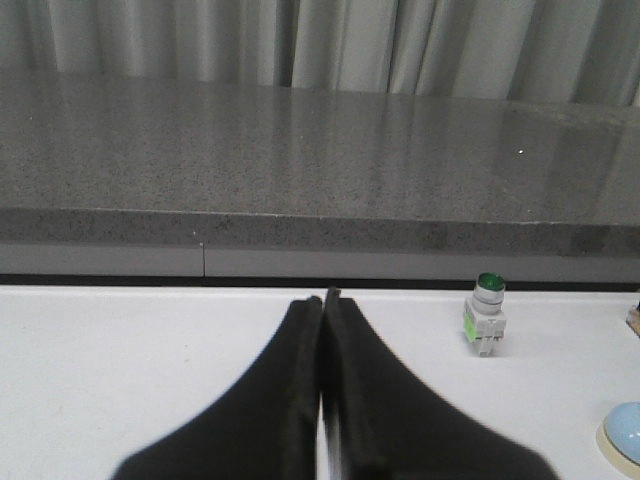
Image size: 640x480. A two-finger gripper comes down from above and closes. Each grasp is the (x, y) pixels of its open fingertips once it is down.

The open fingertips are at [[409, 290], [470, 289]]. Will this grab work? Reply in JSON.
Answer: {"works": false, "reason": "slips"}

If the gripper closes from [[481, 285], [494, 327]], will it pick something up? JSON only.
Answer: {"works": true}

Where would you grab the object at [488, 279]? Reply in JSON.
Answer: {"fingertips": [[460, 297], [511, 312]]}

